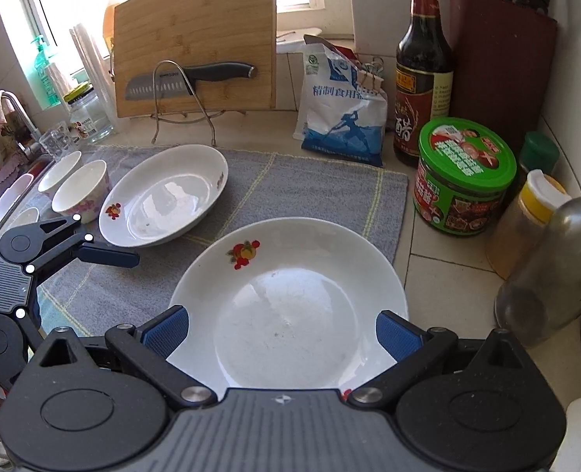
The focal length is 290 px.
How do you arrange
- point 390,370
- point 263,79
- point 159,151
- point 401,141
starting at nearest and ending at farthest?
point 390,370
point 401,141
point 263,79
point 159,151

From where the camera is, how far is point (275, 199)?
1.077 ft

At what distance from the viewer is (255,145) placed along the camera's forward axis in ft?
1.356

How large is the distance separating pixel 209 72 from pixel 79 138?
0.456 m

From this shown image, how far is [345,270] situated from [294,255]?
0.155 ft

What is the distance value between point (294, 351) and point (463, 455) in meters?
0.188

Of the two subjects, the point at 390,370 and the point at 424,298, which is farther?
the point at 424,298

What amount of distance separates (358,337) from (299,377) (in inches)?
2.11

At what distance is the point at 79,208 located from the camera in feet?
1.057

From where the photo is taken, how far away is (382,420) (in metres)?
0.046

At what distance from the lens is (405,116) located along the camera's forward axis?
0.957ft

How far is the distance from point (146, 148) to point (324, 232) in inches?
15.79

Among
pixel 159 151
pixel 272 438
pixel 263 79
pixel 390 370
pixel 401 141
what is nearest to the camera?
pixel 272 438

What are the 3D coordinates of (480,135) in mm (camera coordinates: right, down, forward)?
(192, -102, 235)

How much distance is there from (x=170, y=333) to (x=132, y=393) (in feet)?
0.215

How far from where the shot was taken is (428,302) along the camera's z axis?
8.83 inches

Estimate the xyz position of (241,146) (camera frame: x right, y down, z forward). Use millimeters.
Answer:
(-72, -133, 416)

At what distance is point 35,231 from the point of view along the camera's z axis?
0.166 metres

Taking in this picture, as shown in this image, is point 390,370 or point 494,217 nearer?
point 390,370

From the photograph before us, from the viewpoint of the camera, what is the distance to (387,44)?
325 millimetres

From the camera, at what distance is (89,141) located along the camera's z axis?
0.562 metres

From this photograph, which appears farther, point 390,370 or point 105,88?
point 105,88

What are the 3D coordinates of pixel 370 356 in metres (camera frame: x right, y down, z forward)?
(0.057, 0.085, 0.188)
